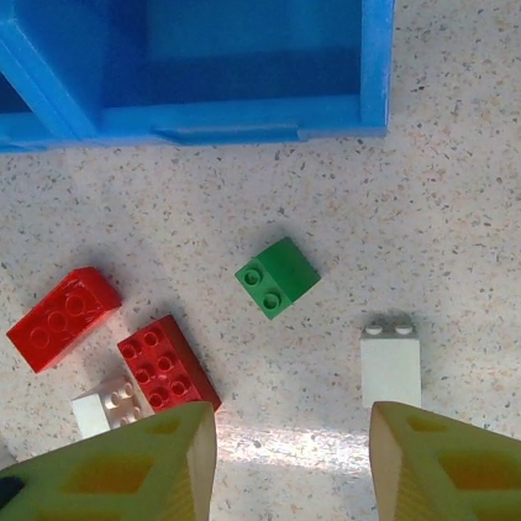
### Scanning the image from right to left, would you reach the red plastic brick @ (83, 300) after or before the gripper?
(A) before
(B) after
(B)

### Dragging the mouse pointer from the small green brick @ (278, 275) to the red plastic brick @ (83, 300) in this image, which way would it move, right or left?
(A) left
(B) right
(A)

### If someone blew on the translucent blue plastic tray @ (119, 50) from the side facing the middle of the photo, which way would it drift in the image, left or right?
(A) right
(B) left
(B)

